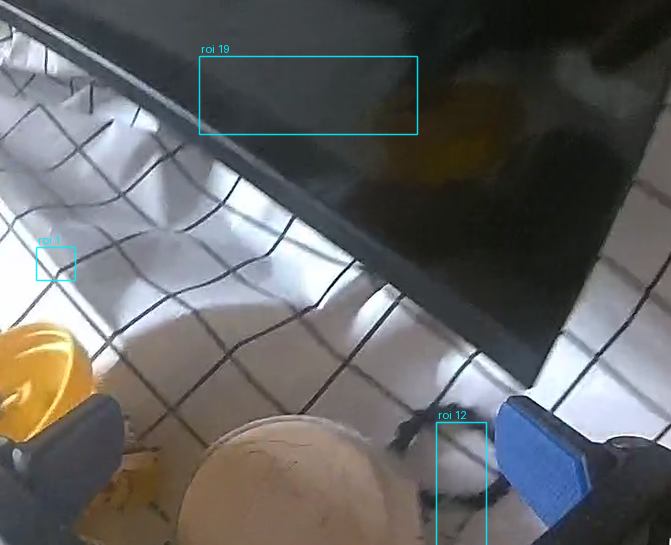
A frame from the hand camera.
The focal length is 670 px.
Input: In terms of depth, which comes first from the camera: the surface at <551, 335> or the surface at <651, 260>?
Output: the surface at <551, 335>
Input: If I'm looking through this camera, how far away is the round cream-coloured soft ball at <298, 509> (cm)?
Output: 25.7 centimetres
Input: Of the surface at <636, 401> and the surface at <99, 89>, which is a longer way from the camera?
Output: the surface at <99, 89>
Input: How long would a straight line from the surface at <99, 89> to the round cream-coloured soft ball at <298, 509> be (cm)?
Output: 29.5 centimetres
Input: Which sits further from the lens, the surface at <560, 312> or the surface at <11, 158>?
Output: the surface at <11, 158>
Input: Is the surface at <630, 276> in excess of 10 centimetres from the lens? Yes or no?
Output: yes
